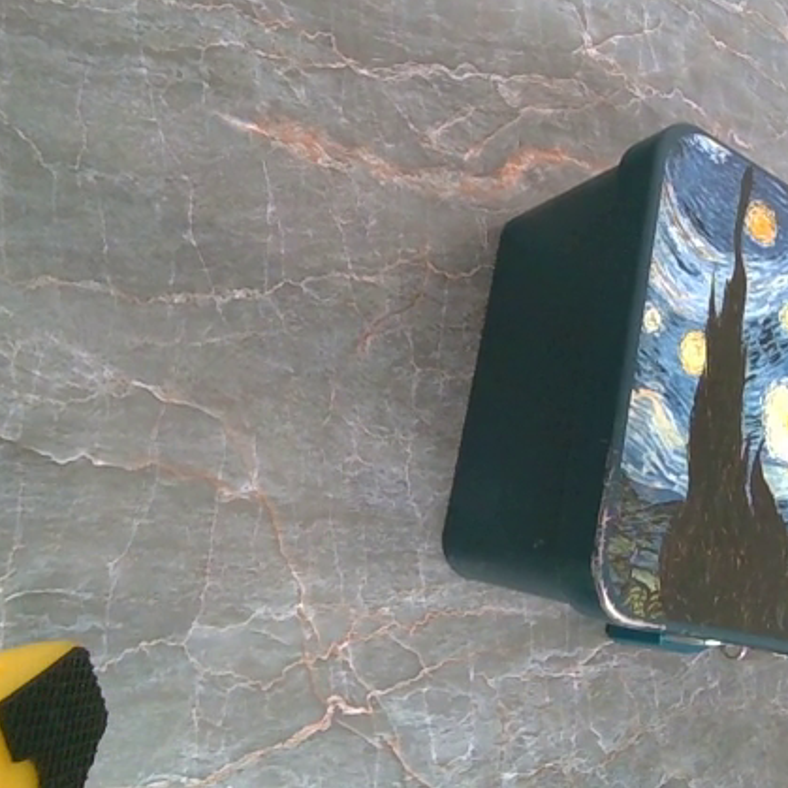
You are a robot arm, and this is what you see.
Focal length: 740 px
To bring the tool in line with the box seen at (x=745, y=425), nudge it right.
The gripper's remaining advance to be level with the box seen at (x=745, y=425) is 10 cm.
